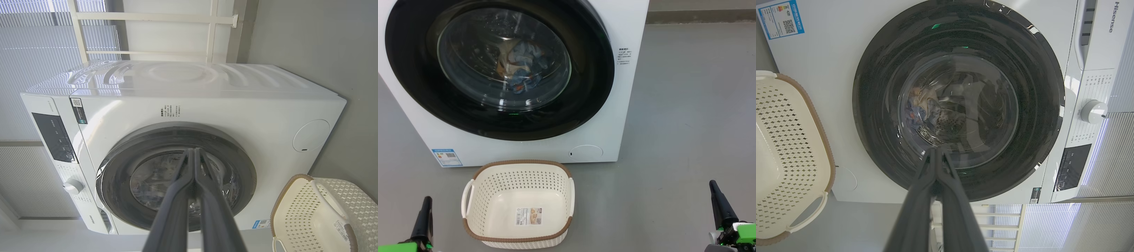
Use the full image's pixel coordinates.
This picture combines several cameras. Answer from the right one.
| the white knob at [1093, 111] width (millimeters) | 54 |
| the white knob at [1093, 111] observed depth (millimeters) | 352 |
